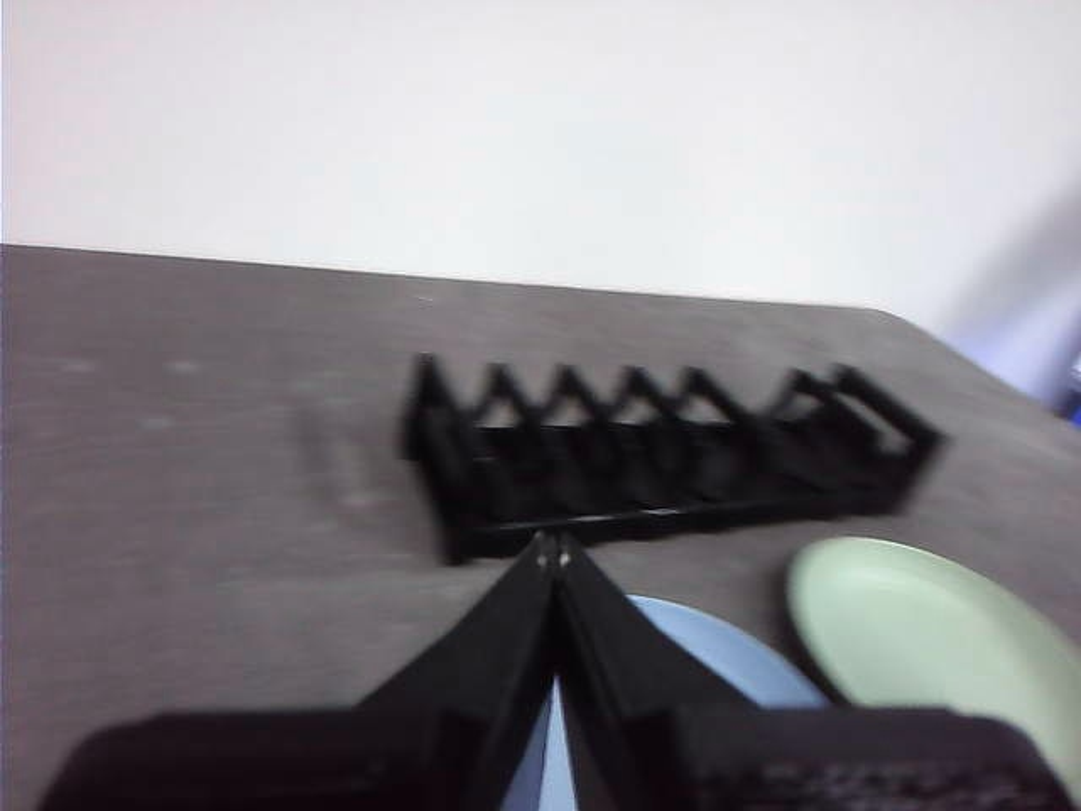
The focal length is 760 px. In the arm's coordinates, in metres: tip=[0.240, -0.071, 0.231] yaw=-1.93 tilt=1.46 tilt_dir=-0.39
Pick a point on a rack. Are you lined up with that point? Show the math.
Rack: pixel (668, 453)
Spot straight below the gripper: below the image
Gap right in the image ≈ 0.126 m
Gap up in the image ≈ 0.364 m
Image right, in the arm's axes = (cos(yaw), sin(yaw)) = (cos(-1.93), sin(-1.93)) = (-0.352, -0.936)
Image up, in the arm's axes = (-sin(yaw), cos(yaw)) = (0.936, -0.352)
Move = gap right · image right + gap up · image up = 0.126 · (-0.352, -0.936) + 0.364 · (0.936, -0.352) = (0.296, -0.246) m
New position = tip + move = (0.240, -0.071) + (0.296, -0.246) = (0.536, -0.317) m
Length of the move = √(0.296² + (-0.246)²) = 0.385 m
Lined up (within 0.02 m)? 0.385 ≥ 0.02, so no
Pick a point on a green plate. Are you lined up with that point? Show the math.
Green plate: pixel (921, 642)
Spot straight below the gripper: below the image
Gap right in the image ≈ 0.297 m
Gap up in the image ≈ 0.265 m
Image right, in the arm's axes = (cos(yaw), sin(yaw)) = (cos(-1.93), sin(-1.93)) = (-0.352, -0.936)
Image up, in the arm's axes = (-sin(yaw), cos(yaw)) = (0.936, -0.352)
Move = gap right · image right + gap up · image up = 0.297 · (-0.352, -0.936) + 0.265 · (0.936, -0.352) = (0.143, -0.371) m
New position = tip + move = (0.240, -0.071) + (0.143, -0.371) = (0.383, -0.442) m
Length of the move = √(0.143² + (-0.371)²) = 0.398 m
Lined up (within 0.02 m)? 0.398 ≥ 0.02, so no
